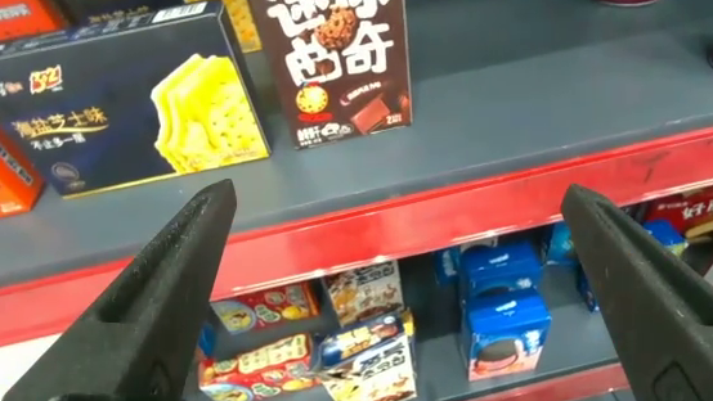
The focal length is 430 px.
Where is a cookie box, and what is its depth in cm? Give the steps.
Position in the image: (117, 120)
Edge pixels: (0, 127), (247, 76)
Size in the image = sqrt((247 - 0)**2 + (127 - 76)**2) = 252 px
Physical size ~ 15.9 cm
Distance = focal length * physical size / size in the image = 430 * 15.9 / 252 = 27.1 cm
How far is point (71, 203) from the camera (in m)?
0.305
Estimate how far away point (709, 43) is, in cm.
35.6
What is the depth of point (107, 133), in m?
0.276
